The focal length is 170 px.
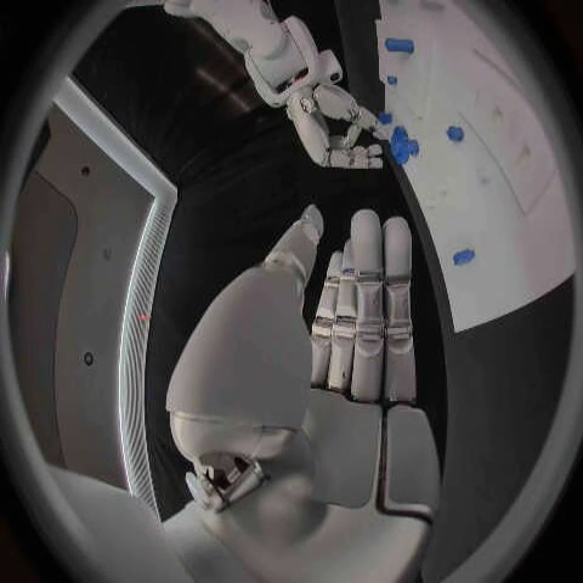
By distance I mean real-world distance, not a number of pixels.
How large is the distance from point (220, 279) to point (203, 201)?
2.267 feet

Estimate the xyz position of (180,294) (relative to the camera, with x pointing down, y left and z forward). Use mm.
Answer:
(23, 761, 958)

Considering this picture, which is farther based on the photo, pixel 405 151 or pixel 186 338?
pixel 186 338

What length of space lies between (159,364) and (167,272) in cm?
56.2

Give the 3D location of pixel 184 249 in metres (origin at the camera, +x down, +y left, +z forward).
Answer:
(-0.244, 0.825, 1.071)

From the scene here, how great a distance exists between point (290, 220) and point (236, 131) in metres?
1.007

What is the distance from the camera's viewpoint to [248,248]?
90.2 cm

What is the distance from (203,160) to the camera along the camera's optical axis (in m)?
1.253

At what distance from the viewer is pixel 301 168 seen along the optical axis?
963 mm

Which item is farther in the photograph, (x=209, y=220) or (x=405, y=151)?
(x=209, y=220)

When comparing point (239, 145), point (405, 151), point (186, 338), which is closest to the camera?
point (405, 151)

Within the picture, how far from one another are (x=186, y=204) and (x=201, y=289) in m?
0.823

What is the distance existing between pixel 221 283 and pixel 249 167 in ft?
2.534

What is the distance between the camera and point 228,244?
95.1cm

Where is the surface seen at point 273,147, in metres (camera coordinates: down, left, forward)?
(-0.891, 0.157, 1.110)

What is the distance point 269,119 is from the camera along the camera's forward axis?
114.2 cm

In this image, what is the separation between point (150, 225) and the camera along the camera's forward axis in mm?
1115

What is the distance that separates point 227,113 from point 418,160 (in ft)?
5.155

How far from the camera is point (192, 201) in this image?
123.3 cm

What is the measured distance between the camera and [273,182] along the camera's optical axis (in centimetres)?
99.2

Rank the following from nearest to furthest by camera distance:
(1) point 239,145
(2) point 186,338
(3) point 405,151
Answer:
(3) point 405,151, (2) point 186,338, (1) point 239,145

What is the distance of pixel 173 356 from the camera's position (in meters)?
0.843

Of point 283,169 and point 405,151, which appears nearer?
point 405,151
